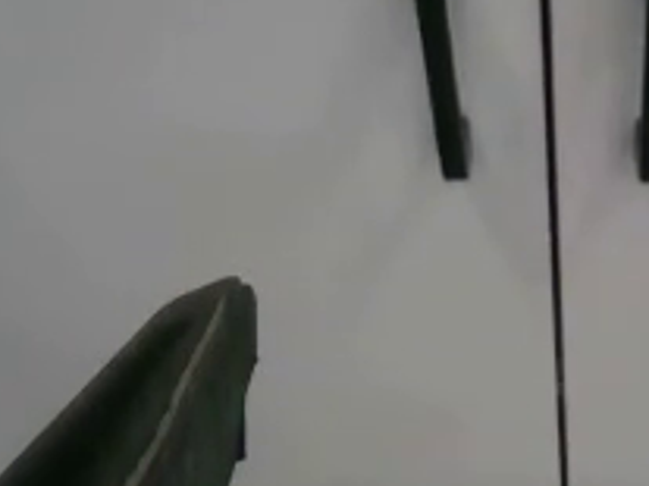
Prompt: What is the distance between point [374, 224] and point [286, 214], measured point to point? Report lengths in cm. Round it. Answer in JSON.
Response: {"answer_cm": 4}

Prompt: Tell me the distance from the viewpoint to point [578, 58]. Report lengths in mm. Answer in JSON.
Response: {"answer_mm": 372}

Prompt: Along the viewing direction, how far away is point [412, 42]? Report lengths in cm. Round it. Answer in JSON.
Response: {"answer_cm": 38}

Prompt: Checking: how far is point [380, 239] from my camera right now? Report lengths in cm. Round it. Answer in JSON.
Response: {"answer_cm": 45}

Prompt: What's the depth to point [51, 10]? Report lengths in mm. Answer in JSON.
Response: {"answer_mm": 405}

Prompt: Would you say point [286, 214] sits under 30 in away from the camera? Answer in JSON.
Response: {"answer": true}

